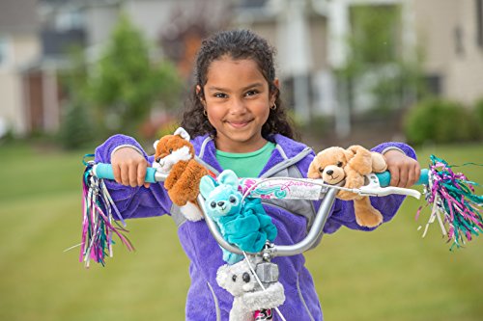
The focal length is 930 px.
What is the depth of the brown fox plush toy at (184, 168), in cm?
254.7
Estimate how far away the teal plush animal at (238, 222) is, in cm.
238.9
